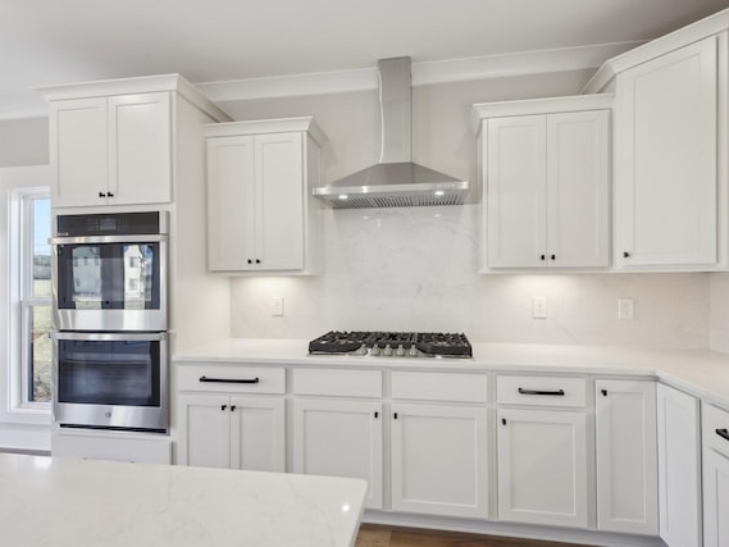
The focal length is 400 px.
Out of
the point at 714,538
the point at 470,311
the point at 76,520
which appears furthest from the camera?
the point at 470,311

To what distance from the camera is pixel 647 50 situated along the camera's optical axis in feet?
6.52

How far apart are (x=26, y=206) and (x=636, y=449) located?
4.52 meters

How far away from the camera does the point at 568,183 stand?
2.24 m

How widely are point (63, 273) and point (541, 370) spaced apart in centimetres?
274

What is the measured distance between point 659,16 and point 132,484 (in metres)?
3.08

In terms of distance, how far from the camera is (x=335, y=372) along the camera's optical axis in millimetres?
2177

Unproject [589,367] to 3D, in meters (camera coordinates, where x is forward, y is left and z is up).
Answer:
(1.94, -1.11, -0.46)

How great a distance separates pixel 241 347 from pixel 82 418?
969 mm

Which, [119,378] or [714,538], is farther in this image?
[119,378]

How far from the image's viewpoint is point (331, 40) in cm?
240

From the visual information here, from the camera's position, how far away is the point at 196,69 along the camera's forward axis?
275 cm

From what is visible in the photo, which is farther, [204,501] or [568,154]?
[568,154]

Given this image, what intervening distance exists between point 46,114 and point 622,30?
4.16 m

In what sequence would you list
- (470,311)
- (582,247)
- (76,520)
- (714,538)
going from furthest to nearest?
(470,311) → (582,247) → (714,538) → (76,520)

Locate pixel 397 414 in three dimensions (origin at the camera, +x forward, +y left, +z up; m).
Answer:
(2.12, -0.18, -0.75)

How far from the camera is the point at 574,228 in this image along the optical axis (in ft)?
7.32

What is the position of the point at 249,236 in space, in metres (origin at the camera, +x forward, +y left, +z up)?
(2.59, 0.74, 0.24)

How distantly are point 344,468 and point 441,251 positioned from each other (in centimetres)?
147

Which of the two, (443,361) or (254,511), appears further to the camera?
(443,361)

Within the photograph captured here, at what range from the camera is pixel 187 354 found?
233 cm

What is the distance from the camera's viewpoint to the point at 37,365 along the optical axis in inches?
131

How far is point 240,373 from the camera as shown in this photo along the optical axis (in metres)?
2.28
